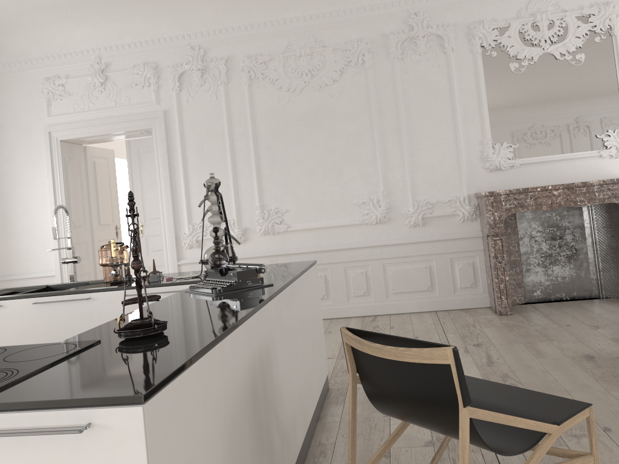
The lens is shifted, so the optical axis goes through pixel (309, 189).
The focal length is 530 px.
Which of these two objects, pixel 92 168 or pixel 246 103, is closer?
pixel 246 103

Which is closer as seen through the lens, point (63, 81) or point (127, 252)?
point (127, 252)

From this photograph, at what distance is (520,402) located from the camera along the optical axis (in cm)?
210

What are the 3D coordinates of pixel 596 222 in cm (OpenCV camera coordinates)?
(304, 35, 566)

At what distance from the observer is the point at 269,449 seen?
2.03 m

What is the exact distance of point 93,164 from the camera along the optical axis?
7.28 meters

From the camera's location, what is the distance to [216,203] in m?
3.41

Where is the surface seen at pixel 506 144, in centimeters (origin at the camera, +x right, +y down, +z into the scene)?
(213, -48, 577)

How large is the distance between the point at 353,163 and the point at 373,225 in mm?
734

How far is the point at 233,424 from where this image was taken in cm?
165

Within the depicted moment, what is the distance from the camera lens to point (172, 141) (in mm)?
6352

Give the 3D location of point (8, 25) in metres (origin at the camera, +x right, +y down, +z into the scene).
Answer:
(-3.58, -1.95, 6.34)

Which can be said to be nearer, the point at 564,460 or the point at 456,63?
the point at 564,460

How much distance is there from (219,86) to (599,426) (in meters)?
4.99

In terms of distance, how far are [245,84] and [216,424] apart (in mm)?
5079

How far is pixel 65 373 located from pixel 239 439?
0.61 m

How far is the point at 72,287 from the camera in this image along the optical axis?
12.7 ft

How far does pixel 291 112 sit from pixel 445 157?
1.81m

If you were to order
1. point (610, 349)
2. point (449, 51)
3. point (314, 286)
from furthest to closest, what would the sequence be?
point (449, 51) > point (610, 349) > point (314, 286)

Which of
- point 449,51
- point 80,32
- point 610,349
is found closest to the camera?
point 610,349

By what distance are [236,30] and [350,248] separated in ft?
9.36

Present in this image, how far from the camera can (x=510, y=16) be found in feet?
19.1

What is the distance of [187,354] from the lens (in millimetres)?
1421
